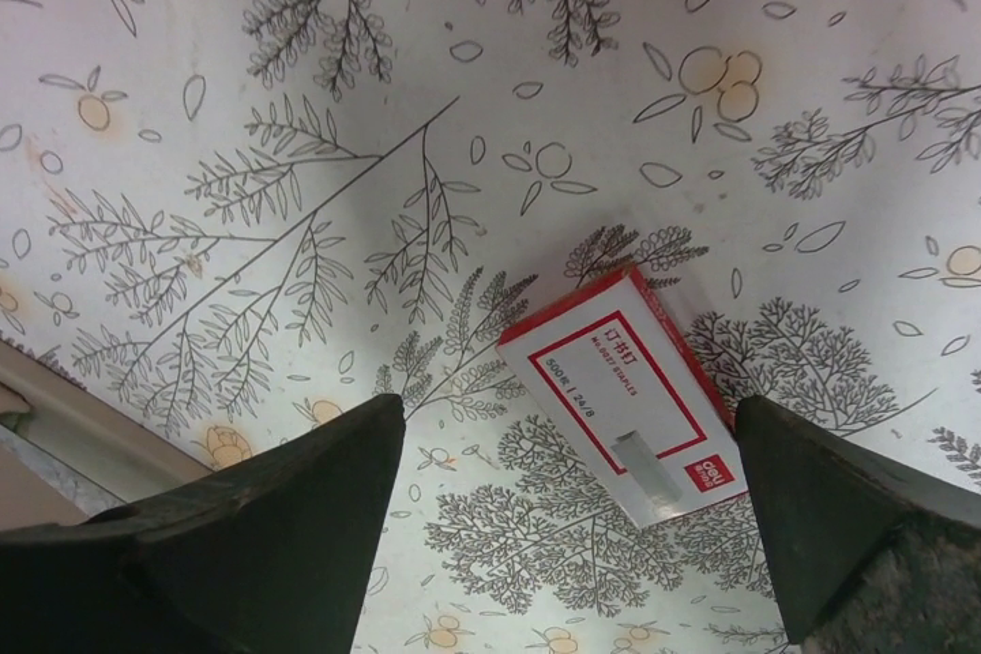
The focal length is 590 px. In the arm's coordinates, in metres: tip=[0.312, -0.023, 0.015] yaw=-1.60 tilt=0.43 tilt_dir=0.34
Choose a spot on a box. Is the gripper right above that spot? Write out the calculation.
Box: pixel (601, 360)
Where the gripper would land: (571, 399)
Gap right in the image ≈ 0.008 m
Gap up in the image ≈ 0.013 m
Image right, in the arm's axes = (cos(yaw), sin(yaw)) = (cos(-1.60), sin(-1.60)) = (-0.029, -1.000)
Image up, in the arm's axes = (-sin(yaw), cos(yaw)) = (1.000, -0.029)
Move = gap right × image right + gap up × image up = 0.008 × (-0.029, -1.000) + 0.013 × (1.000, -0.029) = (0.013, -0.008) m
New position = tip + move = (0.312, -0.023) + (0.013, -0.008) = (0.325, -0.031) m
Distance to move = √(0.013² + (-0.008)²) = 0.015 m
Lined up (within 0.02 m)? 0.015 < 0.02, so yes
